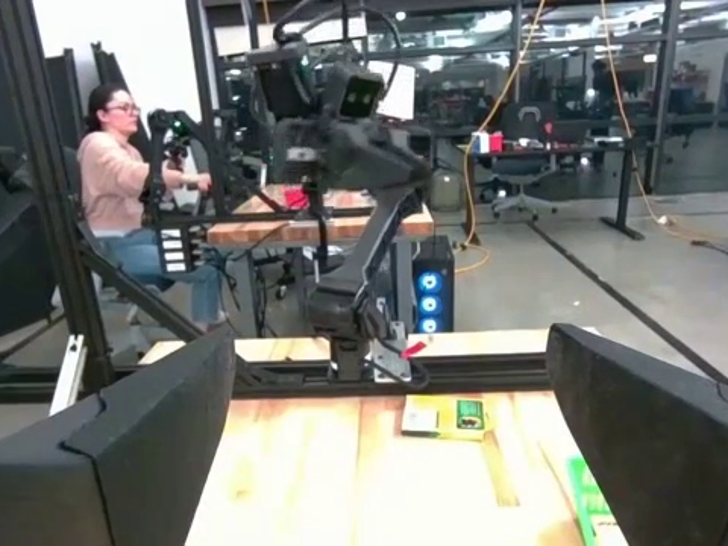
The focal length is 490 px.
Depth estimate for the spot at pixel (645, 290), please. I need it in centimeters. 305.9
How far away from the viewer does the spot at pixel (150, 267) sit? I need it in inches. 80.0
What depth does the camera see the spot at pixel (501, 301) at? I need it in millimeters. 3054
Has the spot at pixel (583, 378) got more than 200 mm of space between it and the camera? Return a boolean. False
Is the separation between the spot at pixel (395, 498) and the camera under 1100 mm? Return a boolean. True
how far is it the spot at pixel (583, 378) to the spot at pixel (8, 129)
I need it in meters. 3.640
